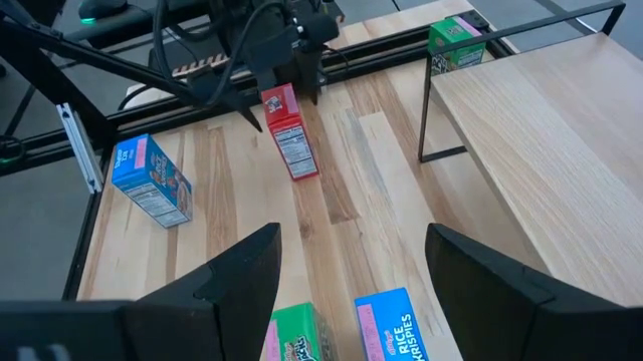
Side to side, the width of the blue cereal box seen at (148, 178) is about 75 millimeters.
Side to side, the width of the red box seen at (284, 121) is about 41 millimeters.
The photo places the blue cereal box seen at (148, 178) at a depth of 398 millimeters.
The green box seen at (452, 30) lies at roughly 444 millimeters from the camera.
